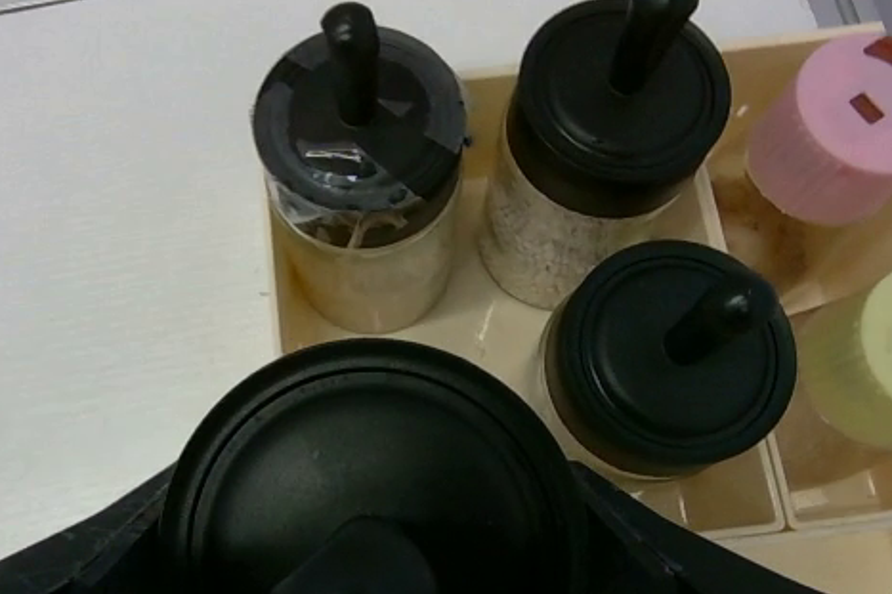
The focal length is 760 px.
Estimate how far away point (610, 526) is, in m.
0.11
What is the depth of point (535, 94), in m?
0.22
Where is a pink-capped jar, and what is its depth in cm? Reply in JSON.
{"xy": [868, 115], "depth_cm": 21.2}
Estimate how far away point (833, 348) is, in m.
0.21
